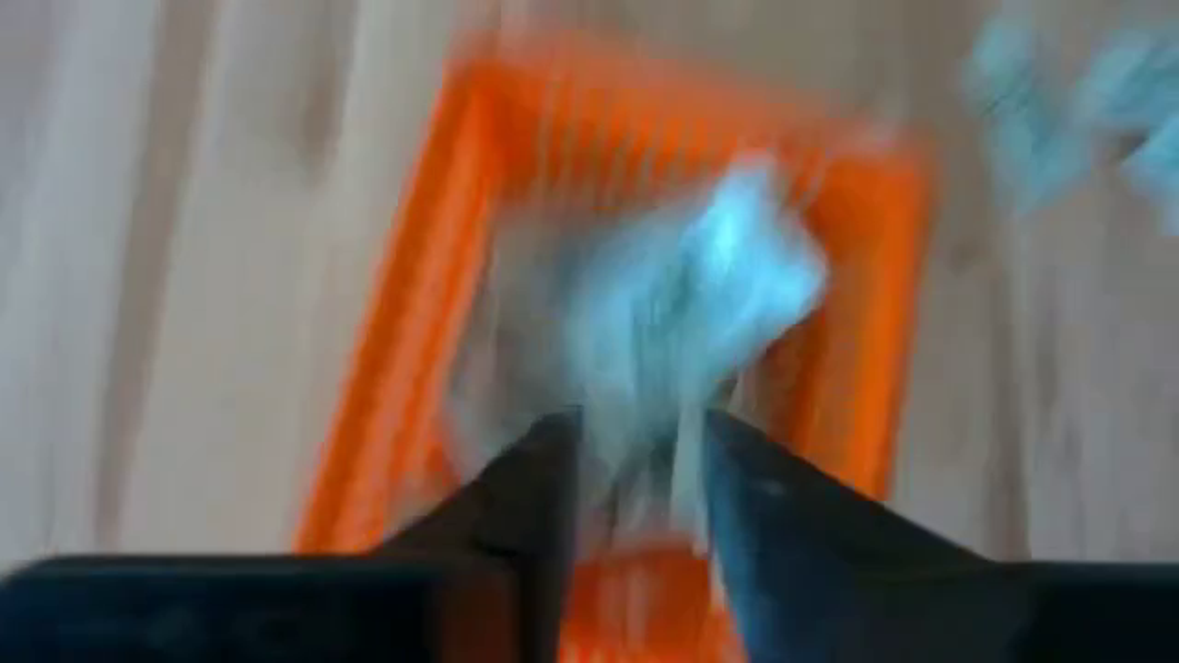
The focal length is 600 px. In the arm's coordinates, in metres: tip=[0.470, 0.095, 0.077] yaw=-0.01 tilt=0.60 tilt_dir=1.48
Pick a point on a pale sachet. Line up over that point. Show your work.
Pale sachet: pixel (636, 459)
Going straight down, the gripper lands at: (622, 456)
Gap right in the picture ≈ 0.004 m
Gap up in the picture ≈ -0.001 m
Picture right, in the arm's axes = (cos(yaw), sin(yaw)) = (cos(-0.01), sin(-0.01)) = (1.000, -0.010)
Picture up, in the arm's axes = (-sin(yaw), cos(yaw)) = (0.010, 1.000)
Move = gap right * picture right + gap up * picture up = 0.004 * (1.000, -0.010) + (-0.001) * (0.010, 1.000) = (0.004, -0.001) m
Target = tip + move = (0.470, 0.095) + (0.004, -0.001) = (0.474, 0.094) m
Distance to move = sqrt(0.004^2 + (-0.001)^2) = 0.004 m
Lined up to begin with (within 0.02 m)? 0.004 < 0.02, so yes
